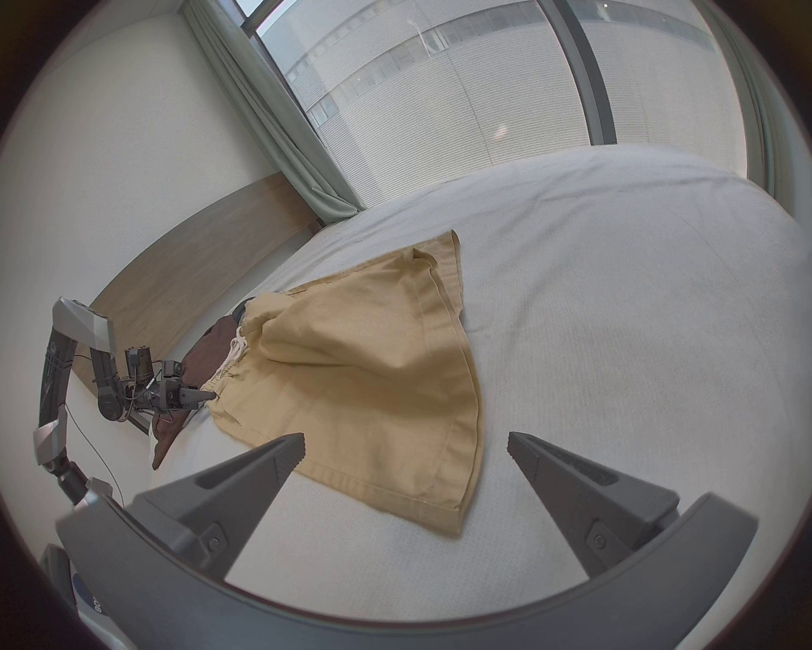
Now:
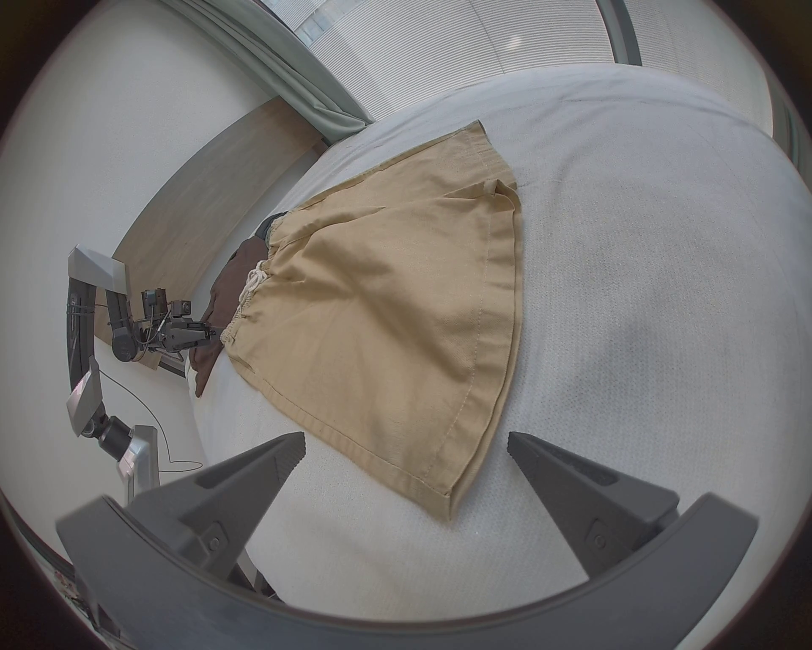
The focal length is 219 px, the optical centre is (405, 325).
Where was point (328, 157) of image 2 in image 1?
[317, 241]
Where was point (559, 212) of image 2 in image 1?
[513, 380]
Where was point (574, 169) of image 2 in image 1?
[541, 306]
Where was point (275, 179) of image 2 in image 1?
[267, 253]
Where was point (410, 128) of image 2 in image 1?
[391, 225]
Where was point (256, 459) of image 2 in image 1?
on the gripper
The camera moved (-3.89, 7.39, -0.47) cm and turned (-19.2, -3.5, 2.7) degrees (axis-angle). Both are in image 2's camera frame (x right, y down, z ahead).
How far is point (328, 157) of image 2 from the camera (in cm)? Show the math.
In image 1: (317, 241)
Lens distortion: too large to triangulate
Depth ≈ 86.0 cm
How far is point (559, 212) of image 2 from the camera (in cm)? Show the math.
In image 1: (513, 380)
Lens distortion: too large to triangulate
Depth ≈ 13.5 cm
